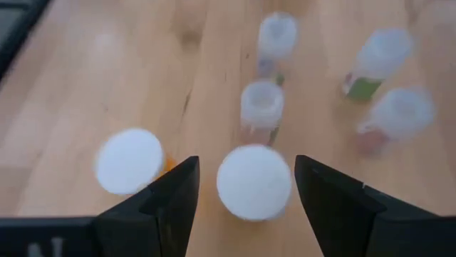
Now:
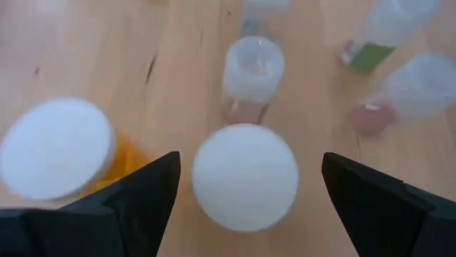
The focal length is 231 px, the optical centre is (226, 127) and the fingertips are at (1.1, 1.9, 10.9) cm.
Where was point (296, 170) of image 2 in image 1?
[290, 179]
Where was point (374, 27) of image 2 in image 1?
[363, 65]
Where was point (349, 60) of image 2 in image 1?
[348, 91]
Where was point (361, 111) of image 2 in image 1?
[359, 134]
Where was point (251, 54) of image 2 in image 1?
[260, 94]
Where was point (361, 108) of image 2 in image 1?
[359, 131]
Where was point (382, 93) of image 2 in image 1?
[371, 120]
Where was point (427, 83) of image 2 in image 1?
[403, 111]
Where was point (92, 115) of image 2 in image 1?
[152, 140]
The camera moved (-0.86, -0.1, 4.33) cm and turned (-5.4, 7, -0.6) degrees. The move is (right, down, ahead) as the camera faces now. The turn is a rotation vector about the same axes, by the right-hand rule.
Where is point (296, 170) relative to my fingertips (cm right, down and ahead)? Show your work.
Same point in image 1: (290, 179)
Lens distortion: small
With the camera's turn undone = (290, 179) rotated by (5.4, -7, 0.6) degrees = (259, 156)
Shift in x = 259 − 296 = -37 px
Pixels from centre = 259 − 226 = 33 px
Depth = (focal length × move right − pixels from centre × move ahead) ÷ shift = (231 × (-0.86) − 33 × 4.33) ÷ (-37) = (-198.66 − 142.89) ÷ (-37) = -341.55 ÷ (-37) = 9.2 cm
Right of the camera = (x − centre x) × depth ÷ focal length = (296 − 226) × 9.2 ÷ 231 = 2.8 cm
Down from the camera = (y − centre y) × depth ÷ focal length = (170 − 127) × 9.2 ÷ 231 = 1.7 cm
From the fingertips = (right, down, depth) − fingertips = (2.8, 1.7, 9.2) − (1.1, 1.9, 10.9) = (1.7, -0.2, -1.7) cm
Between the fingers? yes
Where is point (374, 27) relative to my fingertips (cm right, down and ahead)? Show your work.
Same point in image 1: (363, 65)
Lens distortion: small
With the camera's turn undone = (363, 65) rotated by (5.4, -7, 0.6) degrees = (331, 47)
Shift in x = 331 − 374 = -43 px
Pixels from centre = 331 − 226 = 105 px
Depth = (focal length × move right − pixels from centre × move ahead) ÷ shift = (231 × (-0.86) − 105 × 4.33) ÷ (-43) = (-198.66 − 454.65) ÷ (-43) = -653.31 ÷ (-43) = 15.2 cm
Right of the camera ≈ 9.9 cm
Down from the camera ≈ -6.7 cm
From the fingertips = (right, down, depth) − fingertips = (9.9, -6.7, 15.2) − (1.1, 1.9, 10.9) = (8.8, -8.6, 4.3) cm
Between the fingers? no
